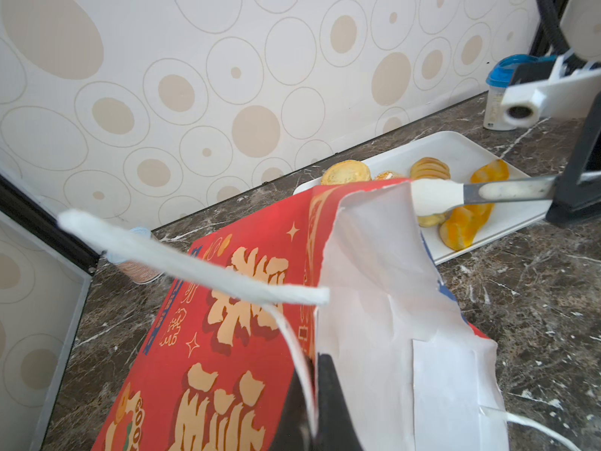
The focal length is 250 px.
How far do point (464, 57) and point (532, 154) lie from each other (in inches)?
11.93

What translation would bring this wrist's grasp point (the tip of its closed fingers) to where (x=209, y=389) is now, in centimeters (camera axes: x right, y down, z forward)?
(-4.6, 1.9, 2.4)

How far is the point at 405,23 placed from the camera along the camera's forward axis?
0.52 metres

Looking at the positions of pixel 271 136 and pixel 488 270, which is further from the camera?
pixel 271 136

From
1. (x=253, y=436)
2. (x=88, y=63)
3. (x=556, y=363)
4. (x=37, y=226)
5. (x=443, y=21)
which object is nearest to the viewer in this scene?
(x=253, y=436)

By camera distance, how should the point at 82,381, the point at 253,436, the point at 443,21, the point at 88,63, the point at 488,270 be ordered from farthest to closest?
the point at 443,21, the point at 88,63, the point at 82,381, the point at 488,270, the point at 253,436

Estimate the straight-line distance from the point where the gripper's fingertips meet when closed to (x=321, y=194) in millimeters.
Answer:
69

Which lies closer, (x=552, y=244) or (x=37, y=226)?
(x=552, y=244)

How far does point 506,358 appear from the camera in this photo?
266 millimetres

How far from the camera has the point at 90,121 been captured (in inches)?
17.80

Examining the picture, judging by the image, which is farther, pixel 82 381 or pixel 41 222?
pixel 41 222

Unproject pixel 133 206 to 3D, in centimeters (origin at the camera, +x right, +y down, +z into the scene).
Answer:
(-35.4, -3.9, 55.9)

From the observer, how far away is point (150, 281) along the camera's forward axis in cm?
46.6

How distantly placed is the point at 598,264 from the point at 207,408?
0.47 metres

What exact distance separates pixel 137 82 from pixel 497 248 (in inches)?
24.53

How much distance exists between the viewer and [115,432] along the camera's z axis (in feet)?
0.51

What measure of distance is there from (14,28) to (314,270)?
549mm

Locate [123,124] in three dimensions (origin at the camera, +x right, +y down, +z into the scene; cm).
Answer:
(-31.7, -16.9, 47.1)

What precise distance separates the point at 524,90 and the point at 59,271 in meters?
0.77

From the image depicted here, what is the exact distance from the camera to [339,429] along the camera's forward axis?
2.47 inches

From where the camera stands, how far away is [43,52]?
387 millimetres

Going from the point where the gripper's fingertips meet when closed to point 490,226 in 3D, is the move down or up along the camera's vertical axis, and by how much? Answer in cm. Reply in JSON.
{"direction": "up", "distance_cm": 5.0}

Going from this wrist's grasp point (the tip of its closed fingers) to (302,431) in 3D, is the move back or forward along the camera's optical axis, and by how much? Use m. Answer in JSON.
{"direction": "back", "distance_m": 0.031}

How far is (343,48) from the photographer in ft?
1.68

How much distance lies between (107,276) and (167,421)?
0.48 metres

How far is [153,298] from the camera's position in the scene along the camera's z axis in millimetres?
440

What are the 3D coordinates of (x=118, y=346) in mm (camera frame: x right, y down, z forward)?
(-274, 171, 396)
